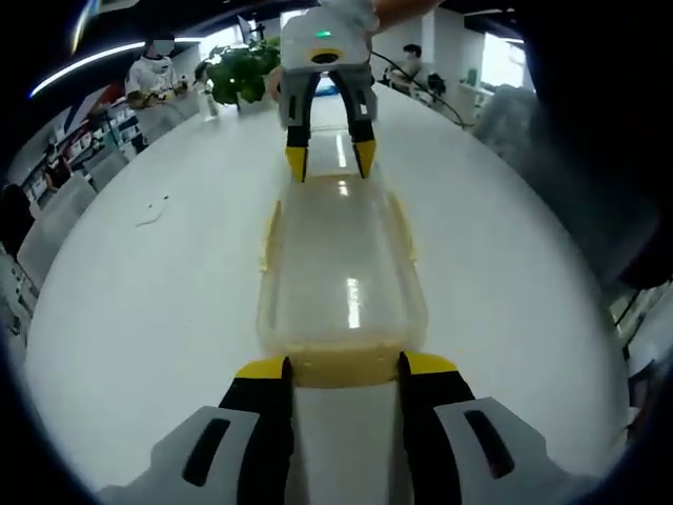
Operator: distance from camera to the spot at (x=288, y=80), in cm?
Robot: around 16.5 cm
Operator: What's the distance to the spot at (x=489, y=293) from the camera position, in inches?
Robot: around 5.7 in
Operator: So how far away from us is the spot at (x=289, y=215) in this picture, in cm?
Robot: around 20.4 cm
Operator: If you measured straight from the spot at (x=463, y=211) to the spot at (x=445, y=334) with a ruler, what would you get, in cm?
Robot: around 13.9 cm
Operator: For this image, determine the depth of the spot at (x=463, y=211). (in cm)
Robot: around 20.9 cm
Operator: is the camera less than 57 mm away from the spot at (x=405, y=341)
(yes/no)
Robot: no
